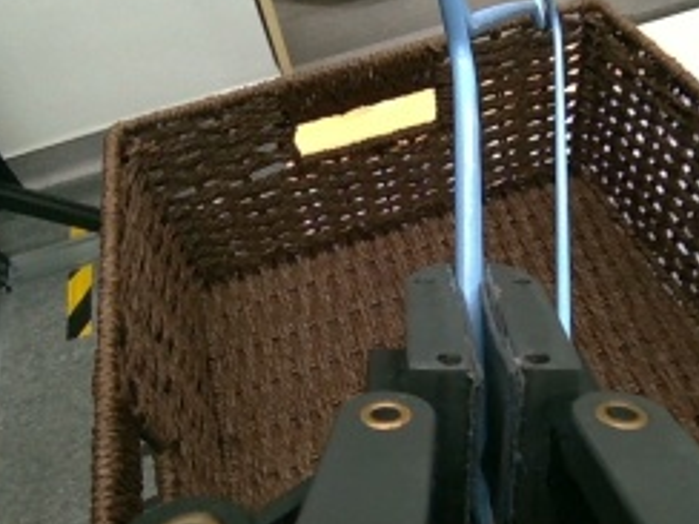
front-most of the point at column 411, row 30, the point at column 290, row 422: point at column 290, row 422
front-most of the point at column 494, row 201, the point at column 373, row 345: point at column 373, row 345
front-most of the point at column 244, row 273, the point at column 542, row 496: point at column 542, row 496
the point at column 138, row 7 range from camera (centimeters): 130.8
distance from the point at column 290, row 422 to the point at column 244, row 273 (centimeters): 10.6
